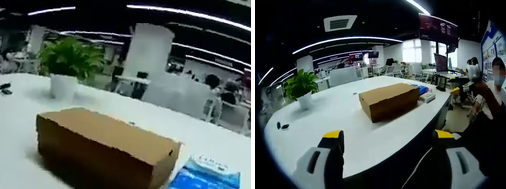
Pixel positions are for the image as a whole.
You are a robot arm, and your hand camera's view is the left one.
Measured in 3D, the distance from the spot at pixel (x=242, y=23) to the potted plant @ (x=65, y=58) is 3.8 meters.
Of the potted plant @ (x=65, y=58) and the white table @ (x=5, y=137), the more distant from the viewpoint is the potted plant.
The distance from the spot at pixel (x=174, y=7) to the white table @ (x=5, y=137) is 4.2 meters.
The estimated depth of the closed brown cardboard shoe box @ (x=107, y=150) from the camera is 0.3 meters.
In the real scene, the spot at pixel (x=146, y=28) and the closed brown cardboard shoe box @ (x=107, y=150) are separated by 5.9 meters, point to point.
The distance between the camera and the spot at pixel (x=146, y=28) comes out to 5.8 meters.
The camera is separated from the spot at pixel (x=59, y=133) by 0.4 meters.
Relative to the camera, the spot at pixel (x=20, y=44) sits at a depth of 6.2 meters.
